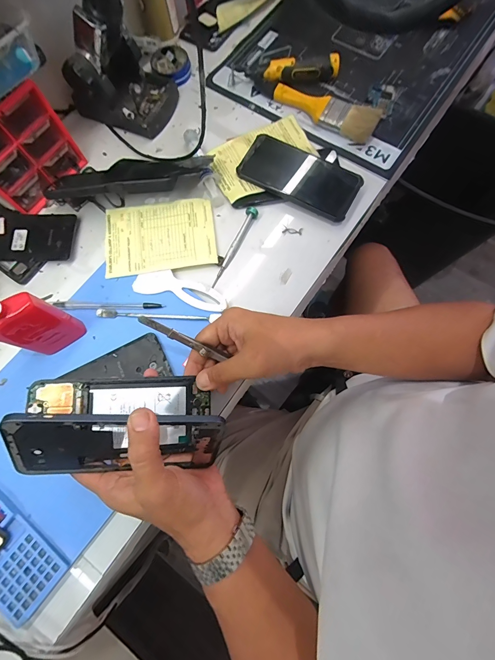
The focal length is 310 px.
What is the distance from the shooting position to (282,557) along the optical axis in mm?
448

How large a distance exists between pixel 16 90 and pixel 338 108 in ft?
1.40

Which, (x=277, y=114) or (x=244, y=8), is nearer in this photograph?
(x=277, y=114)

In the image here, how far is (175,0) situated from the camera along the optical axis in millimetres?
505

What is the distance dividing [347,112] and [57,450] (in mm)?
565

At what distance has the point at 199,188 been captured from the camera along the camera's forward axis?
44.3cm

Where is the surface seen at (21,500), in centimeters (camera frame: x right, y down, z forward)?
(-24.8, 18.7, 33.8)

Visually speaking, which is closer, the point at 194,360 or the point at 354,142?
the point at 194,360

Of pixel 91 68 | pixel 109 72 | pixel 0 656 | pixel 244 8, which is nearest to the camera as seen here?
pixel 0 656

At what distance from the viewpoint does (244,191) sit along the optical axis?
1.414ft

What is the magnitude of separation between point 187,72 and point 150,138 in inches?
5.78

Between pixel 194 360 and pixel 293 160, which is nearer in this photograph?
pixel 194 360

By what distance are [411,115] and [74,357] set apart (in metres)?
0.60

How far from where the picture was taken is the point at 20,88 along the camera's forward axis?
0.36m

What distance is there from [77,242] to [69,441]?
30.5 centimetres

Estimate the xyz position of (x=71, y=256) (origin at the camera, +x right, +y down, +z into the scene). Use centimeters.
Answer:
(-24.6, -10.2, 42.9)

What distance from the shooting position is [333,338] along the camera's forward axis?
0.30 metres

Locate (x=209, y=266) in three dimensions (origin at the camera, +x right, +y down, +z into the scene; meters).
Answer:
(-0.050, -0.084, 0.408)

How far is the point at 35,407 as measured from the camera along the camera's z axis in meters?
0.27

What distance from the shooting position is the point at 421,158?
1.07m

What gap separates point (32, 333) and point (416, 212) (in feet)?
3.02

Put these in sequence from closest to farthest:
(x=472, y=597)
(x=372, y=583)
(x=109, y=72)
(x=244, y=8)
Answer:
(x=472, y=597) < (x=372, y=583) < (x=109, y=72) < (x=244, y=8)

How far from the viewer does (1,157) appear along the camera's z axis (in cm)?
38.1
